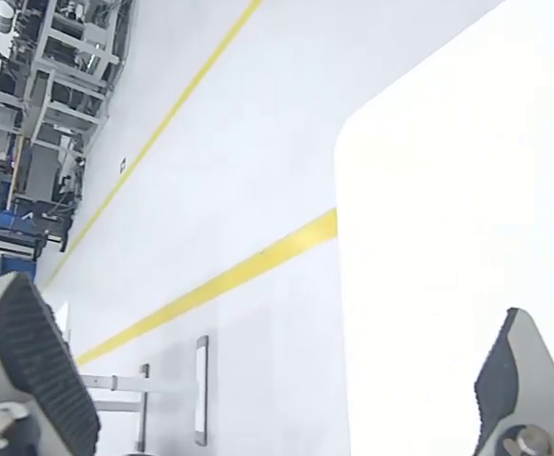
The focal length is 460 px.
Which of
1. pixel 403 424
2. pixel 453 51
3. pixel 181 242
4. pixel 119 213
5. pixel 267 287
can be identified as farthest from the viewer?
pixel 119 213

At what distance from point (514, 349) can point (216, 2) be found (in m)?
3.096

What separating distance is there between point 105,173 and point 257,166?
2595 millimetres

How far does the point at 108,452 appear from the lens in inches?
104.71

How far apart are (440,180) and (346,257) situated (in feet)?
0.481

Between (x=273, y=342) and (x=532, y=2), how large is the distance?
1.378m

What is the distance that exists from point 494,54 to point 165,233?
242.4 centimetres

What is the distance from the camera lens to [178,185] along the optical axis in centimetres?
271.2

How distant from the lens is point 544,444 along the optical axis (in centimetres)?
7.7

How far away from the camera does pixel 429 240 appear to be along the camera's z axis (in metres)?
0.477

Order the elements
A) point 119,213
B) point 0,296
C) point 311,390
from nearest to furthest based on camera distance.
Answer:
point 0,296 < point 311,390 < point 119,213

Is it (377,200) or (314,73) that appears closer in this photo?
(377,200)

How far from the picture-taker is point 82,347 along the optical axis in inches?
143.30

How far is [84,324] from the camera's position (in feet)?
12.248

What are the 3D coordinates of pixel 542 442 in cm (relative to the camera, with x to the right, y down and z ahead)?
(4.8, 3.8, 7.7)

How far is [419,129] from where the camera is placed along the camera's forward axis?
530mm

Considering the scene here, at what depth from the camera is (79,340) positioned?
3.779m

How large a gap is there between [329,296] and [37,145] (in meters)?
4.525

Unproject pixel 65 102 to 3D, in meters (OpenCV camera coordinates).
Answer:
(-2.166, -1.285, 4.783)

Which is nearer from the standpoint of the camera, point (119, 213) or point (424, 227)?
point (424, 227)

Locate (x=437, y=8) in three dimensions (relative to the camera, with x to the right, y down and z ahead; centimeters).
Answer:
(46.9, -64.3, 140.9)

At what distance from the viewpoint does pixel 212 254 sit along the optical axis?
219.3 centimetres

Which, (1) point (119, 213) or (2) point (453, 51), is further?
(1) point (119, 213)
